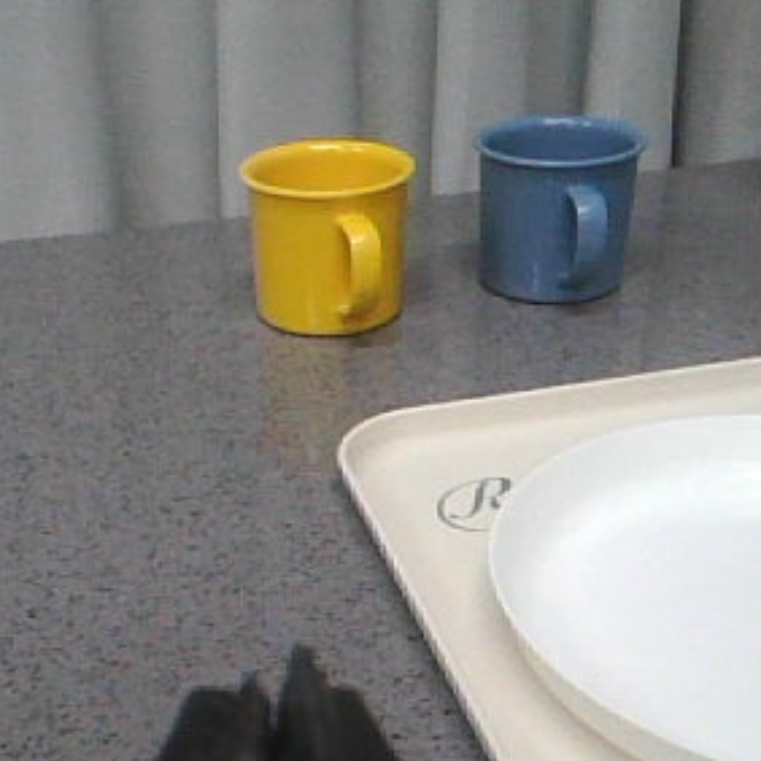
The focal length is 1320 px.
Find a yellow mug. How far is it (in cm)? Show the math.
Position in the image: (327, 198)
Edge pixels: (255, 236), (403, 236)
Size in pixels = 403 - 255 = 148 px
True size ≈ 6.5 cm
Distance = focal length * true size / size in pixels = 1320 * 6.5 / 148 = 58.0 cm
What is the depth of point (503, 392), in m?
0.537
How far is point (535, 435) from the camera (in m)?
0.494
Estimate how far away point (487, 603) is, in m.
0.404
